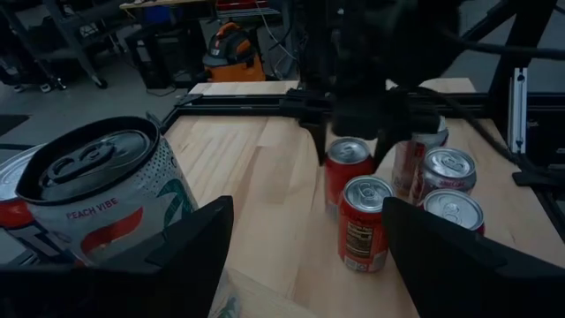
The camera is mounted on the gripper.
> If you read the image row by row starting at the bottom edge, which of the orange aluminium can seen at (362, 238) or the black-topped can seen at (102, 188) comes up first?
The orange aluminium can.
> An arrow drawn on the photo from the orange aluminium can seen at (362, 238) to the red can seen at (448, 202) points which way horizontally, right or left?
Right.
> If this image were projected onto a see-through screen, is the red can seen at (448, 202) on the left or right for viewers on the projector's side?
Right.
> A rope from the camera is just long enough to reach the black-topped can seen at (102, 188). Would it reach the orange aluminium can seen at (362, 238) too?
No.
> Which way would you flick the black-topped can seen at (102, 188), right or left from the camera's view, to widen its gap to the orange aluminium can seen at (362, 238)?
Left.
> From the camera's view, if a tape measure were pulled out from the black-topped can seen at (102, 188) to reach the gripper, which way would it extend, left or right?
Right.
